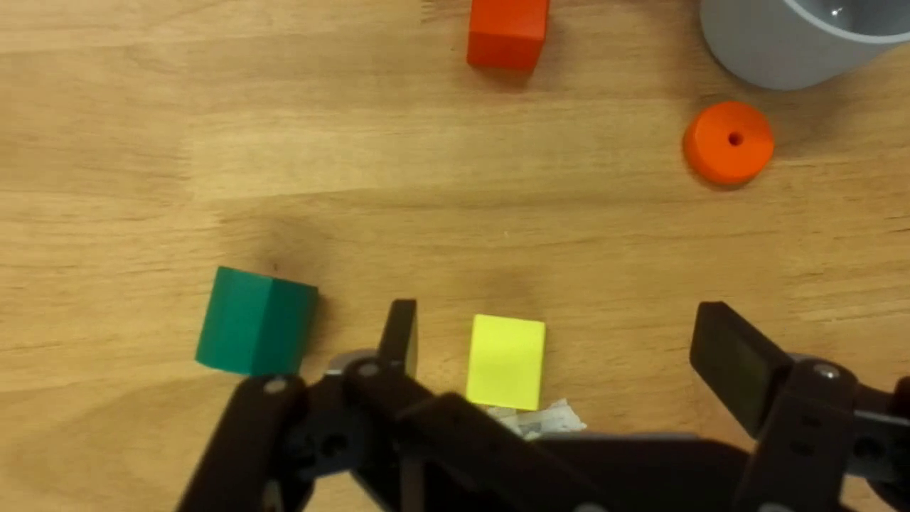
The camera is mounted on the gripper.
Query: With respect to the picture, does the cup head down or up to reach the orange disc?
Result: Down
Query: Is the green block located at (260,311) located up or down from the orange disc, as seen in the picture?
Result: Down
Query: In this photo, which way must the yellow block located at (507,338) travel vertically to reach the orange disc: up or down?
Result: Up
Query: Is the orange disc under 0.7 inches across? True or false?
Result: False
Query: To reach the orange disc, does the yellow block located at (507,338) need to go left or right, judging by the image?
Result: Right
Query: Versus the cup, is the yellow block located at (507,338) further right or further left in the image?
Result: Left
Query: Does the yellow block located at (507,338) measure narrower than 2 inches? True or false?
Result: True
Query: From the camera's view, does the yellow block located at (507,338) sit to the right or to the left of the green block located at (260,311)?
Result: Right
